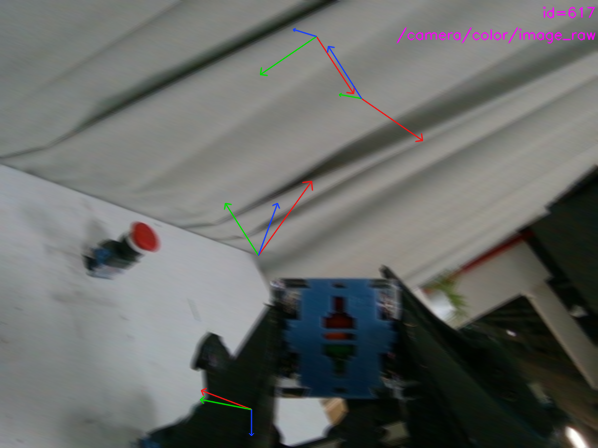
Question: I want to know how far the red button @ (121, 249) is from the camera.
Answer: 41 centimetres.

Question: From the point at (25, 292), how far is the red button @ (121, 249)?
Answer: 10 centimetres.

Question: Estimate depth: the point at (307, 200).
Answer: 78 centimetres.

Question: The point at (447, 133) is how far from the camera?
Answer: 68 centimetres.

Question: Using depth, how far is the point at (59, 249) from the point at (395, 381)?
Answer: 41 centimetres.

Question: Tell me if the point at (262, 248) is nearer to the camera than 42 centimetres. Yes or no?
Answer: No.

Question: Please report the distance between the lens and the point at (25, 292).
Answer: 33 centimetres.

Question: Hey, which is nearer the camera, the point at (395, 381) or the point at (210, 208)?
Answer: The point at (395, 381).

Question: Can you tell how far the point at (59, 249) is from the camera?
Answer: 40 centimetres.

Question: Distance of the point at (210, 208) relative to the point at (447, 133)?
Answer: 45 centimetres.

